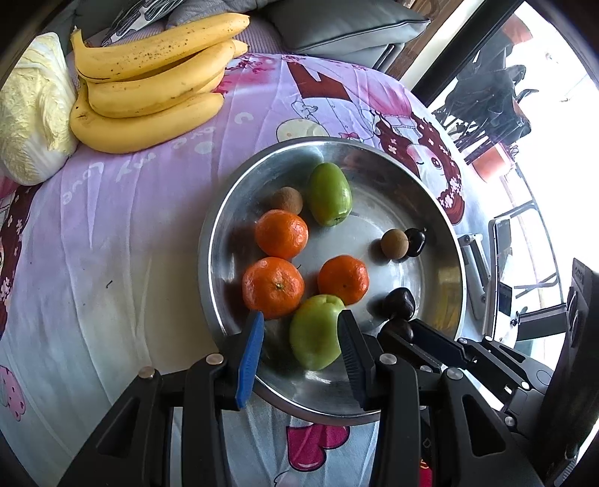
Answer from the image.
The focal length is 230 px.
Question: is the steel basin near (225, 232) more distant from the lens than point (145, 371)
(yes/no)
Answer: yes

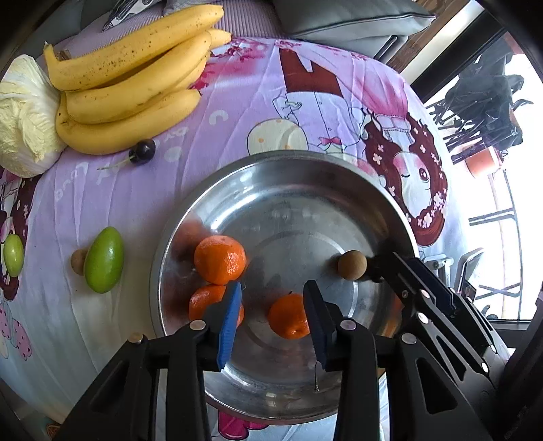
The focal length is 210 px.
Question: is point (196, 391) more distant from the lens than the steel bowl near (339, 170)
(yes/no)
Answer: no

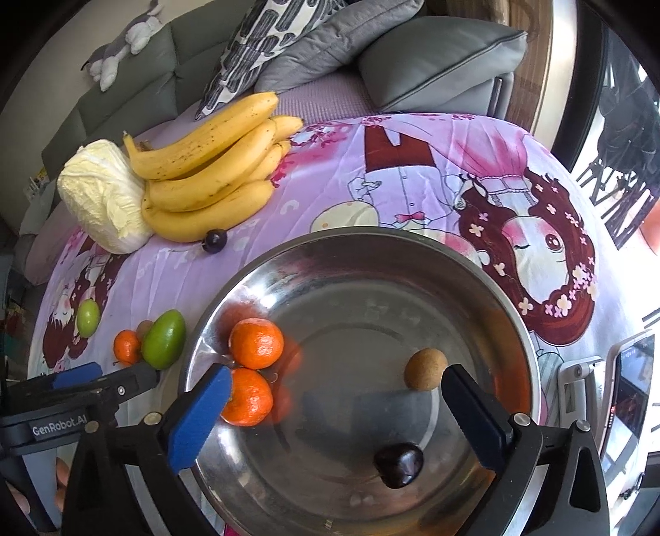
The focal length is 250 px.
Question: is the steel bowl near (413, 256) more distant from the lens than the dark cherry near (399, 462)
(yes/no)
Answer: yes

